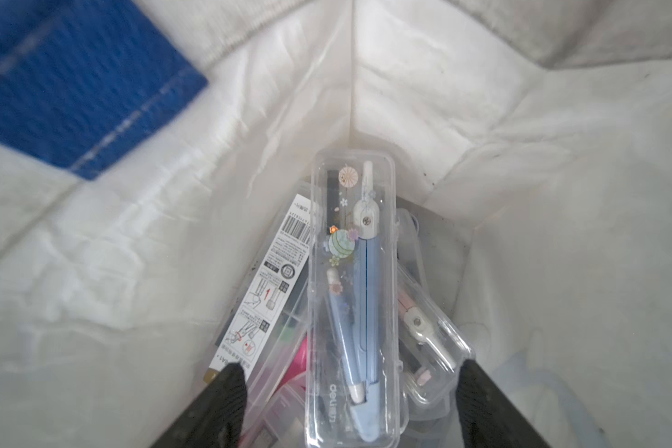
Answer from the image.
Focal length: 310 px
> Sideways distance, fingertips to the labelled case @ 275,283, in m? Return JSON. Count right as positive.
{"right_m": -0.040}
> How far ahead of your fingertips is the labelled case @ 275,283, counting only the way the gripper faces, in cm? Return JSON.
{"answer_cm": 7.5}
